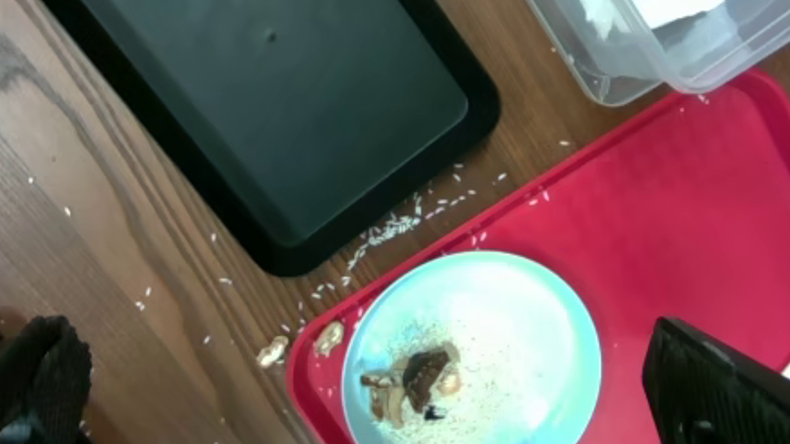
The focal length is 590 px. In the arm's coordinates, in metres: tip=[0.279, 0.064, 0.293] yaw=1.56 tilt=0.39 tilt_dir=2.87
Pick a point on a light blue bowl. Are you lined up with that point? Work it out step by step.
Light blue bowl: pixel (486, 277)
Spot straight below the gripper: (316, 154)
Offset right in the image ≈ 0.122 m
Offset up in the image ≈ -0.088 m
Image right, in the arm's axes = (cos(yaw), sin(yaw)) = (cos(1.56), sin(1.56)) = (0.011, 1.000)
Image up, in the arm's axes = (-sin(yaw), cos(yaw)) = (-1.000, 0.011)
Move = offset right × image right + offset up × image up = 0.122 × (0.011, 1.000) + (-0.088) × (-1.000, 0.011) = (0.089, 0.121) m
New position = tip + move = (0.279, 0.064) + (0.089, 0.121) = (0.368, 0.185) m
Length of the move = √(0.089² + 0.121²) = 0.150 m
Lined up (within 0.02 m)? 0.150 ≥ 0.02, so no
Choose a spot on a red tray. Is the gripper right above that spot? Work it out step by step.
Red tray: pixel (686, 227)
Spot straight below the gripper: (316, 154)
Offset right in the image ≈ 0.276 m
Offset up in the image ≈ -0.054 m
Image right, in the arm's axes = (cos(yaw), sin(yaw)) = (cos(1.56), sin(1.56)) = (0.011, 1.000)
Image up, in the arm's axes = (-sin(yaw), cos(yaw)) = (-1.000, 0.011)
Move = offset right × image right + offset up × image up = 0.276 × (0.011, 1.000) + (-0.054) × (-1.000, 0.011) = (0.057, 0.275) m
New position = tip + move = (0.279, 0.064) + (0.057, 0.275) = (0.336, 0.339) m
Length of the move = √(0.057² + 0.275²) = 0.281 m
Lined up (within 0.02 m)? 0.281 ≥ 0.02, so no
